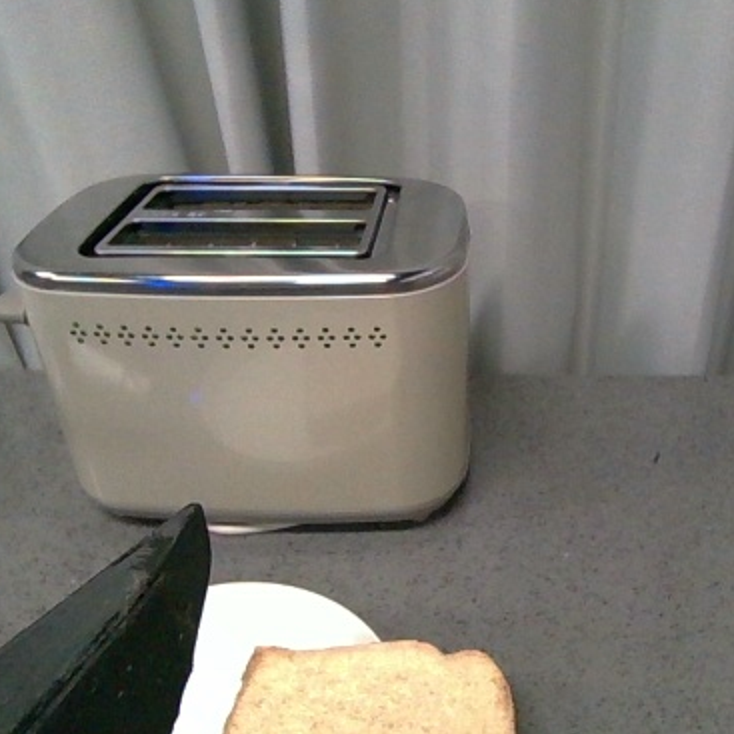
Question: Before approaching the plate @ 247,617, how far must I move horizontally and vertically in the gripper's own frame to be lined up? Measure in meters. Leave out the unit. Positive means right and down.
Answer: [-0.122, 0.274]

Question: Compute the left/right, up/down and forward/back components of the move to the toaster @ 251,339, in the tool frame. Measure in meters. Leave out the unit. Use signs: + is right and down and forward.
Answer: [-0.116, 0.136, 0.288]

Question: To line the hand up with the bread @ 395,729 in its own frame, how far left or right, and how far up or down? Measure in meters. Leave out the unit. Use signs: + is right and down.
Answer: [-0.035, 0.252]

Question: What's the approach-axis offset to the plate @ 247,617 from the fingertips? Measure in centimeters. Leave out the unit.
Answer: 22.5

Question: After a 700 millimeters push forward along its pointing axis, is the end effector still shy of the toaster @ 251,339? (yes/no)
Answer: No

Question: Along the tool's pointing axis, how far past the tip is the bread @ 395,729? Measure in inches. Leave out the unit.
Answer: 5.6

